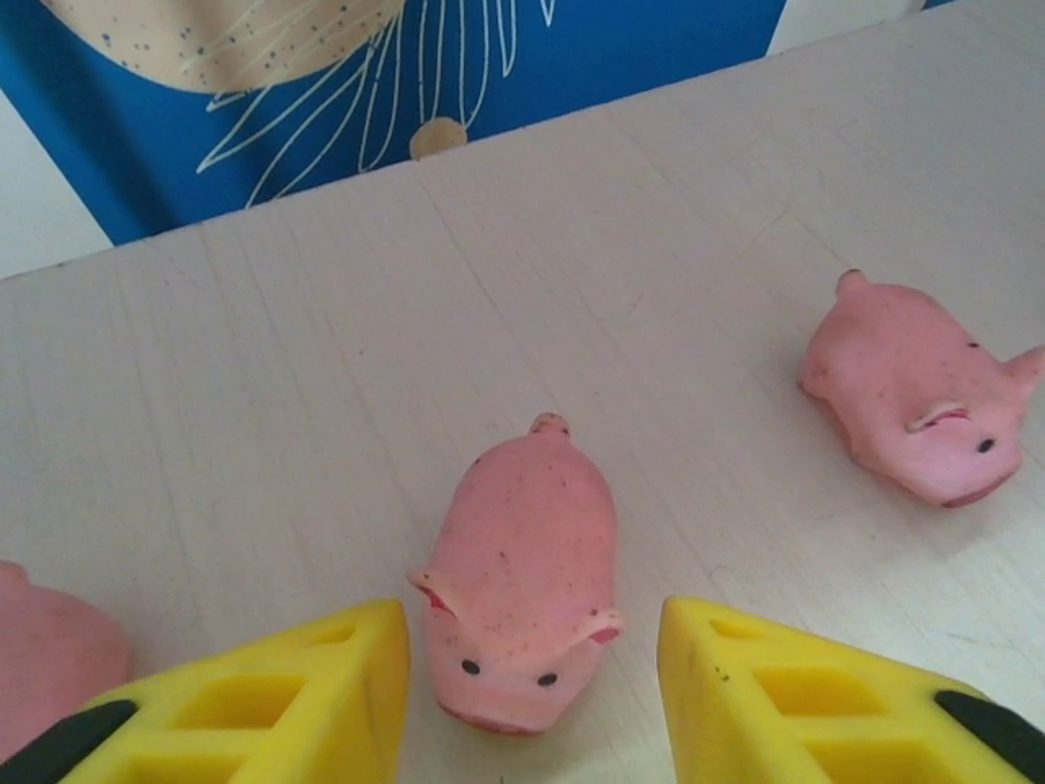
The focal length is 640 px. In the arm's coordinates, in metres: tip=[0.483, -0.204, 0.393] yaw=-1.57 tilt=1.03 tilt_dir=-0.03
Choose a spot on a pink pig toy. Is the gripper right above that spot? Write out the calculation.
Pink pig toy: pixel (523, 556)
Going straight down, the gripper lands at: (534, 630)
Offset right in the picture ≈ -0.002 m
Offset up in the picture ≈ 0.010 m
Picture right, in the arm's axes = (cos(yaw), sin(yaw)) = (cos(-1.57), sin(-1.57)) = (0.001, -1.000)
Picture up, in the arm's axes = (-sin(yaw), cos(yaw)) = (1.000, 0.001)
Move = offset right * picture right + offset up * picture up = -0.002 * (0.001, -1.000) + 0.010 * (1.000, 0.001) = (0.010, 0.002) m
Goal = tip + move = (0.483, -0.204) + (0.010, 0.002) = (0.493, -0.202) m
Distance to move = sqrt(0.010^2 + 0.002^2) = 0.010 m
Lined up (within 0.02 m)? 0.010 < 0.02, so yes
